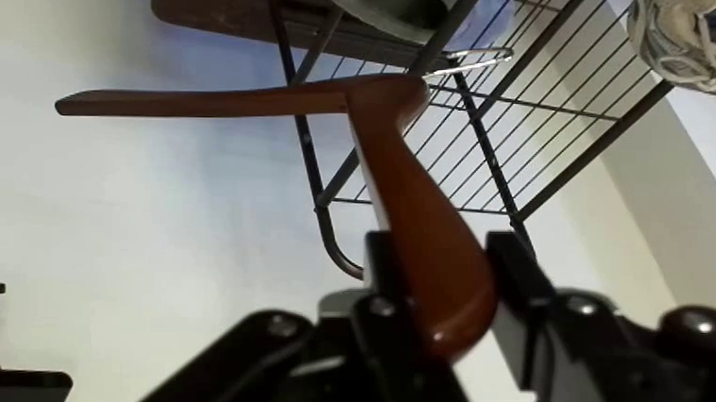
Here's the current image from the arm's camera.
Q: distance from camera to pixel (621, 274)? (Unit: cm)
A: 162.4 centimetres
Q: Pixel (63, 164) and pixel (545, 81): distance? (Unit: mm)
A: 1385 millimetres
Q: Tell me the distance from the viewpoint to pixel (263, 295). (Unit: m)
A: 1.040 metres
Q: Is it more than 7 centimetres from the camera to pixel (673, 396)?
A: Yep
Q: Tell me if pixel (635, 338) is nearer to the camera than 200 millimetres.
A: Yep
